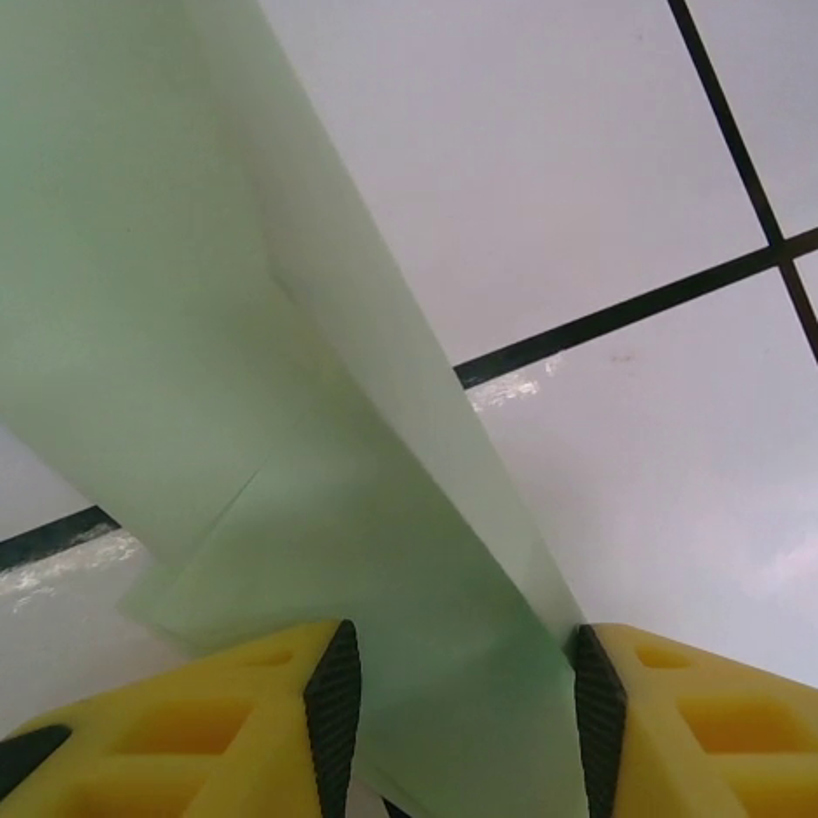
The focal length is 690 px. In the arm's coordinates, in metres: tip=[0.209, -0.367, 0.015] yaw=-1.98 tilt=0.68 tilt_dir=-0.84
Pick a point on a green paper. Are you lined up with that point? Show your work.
Green paper: pixel (149, 269)
Going straight down, the gripper lands at: (452, 645)
Error right in the picture ≈ -0.044 m
Error up in the picture ≈ 0.052 m
Picture right, in the arm's axes = (cos(yaw), sin(yaw)) = (cos(-1.98), sin(-1.98)) = (-0.398, -0.917)
Picture up, in the arm's axes = (-sin(yaw), cos(yaw)) = (0.917, -0.398)
Move = error right × picture right + error up × picture up = -0.044 × (-0.398, -0.917) + 0.052 × (0.917, -0.398) = (0.065, 0.020) m
Target = tip + move = (0.209, -0.367) + (0.065, 0.020) = (0.274, -0.347) m
Distance to move = √(0.065² + 0.020²) = 0.068 m
Lined up (within 0.02 m)? 0.068 ≥ 0.02, so no
